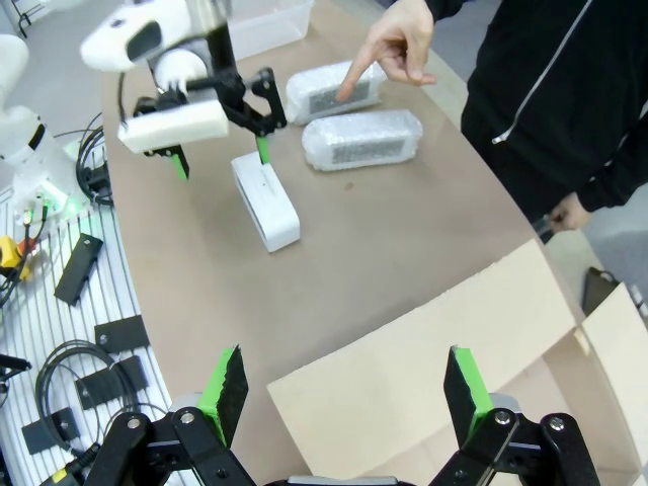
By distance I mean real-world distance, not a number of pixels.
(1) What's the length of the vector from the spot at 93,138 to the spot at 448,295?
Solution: around 0.833 m
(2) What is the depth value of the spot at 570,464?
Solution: around 0.066 m
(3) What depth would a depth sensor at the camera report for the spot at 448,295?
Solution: around 0.354 m
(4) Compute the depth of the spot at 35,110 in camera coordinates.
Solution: around 1.830 m
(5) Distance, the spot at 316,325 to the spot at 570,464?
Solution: around 0.412 m
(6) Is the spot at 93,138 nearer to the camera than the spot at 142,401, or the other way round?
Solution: the spot at 142,401
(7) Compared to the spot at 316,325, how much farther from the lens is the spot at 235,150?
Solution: around 0.110 m
